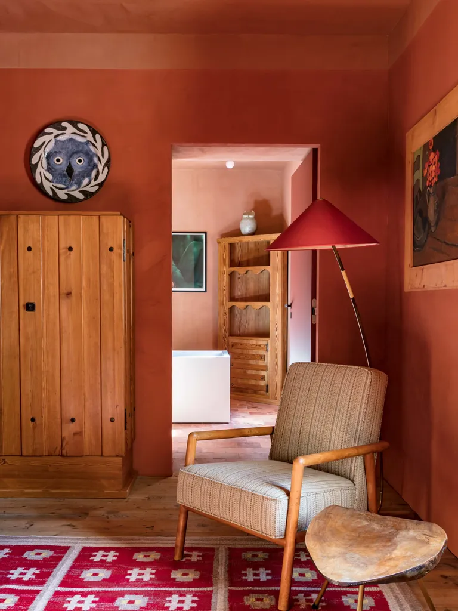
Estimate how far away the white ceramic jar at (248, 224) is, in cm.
635.5
